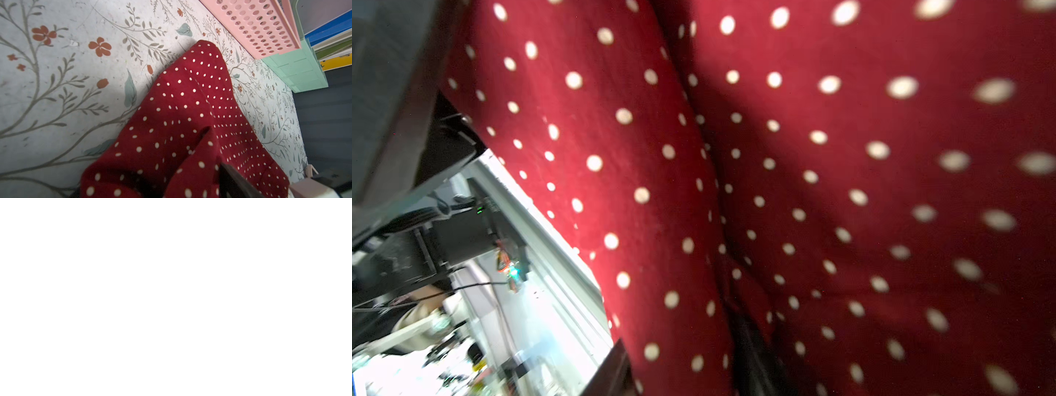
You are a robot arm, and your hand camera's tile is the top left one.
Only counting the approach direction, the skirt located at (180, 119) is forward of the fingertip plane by 46 mm.
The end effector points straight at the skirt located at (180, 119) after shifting 16 mm to the right and 6 mm up.
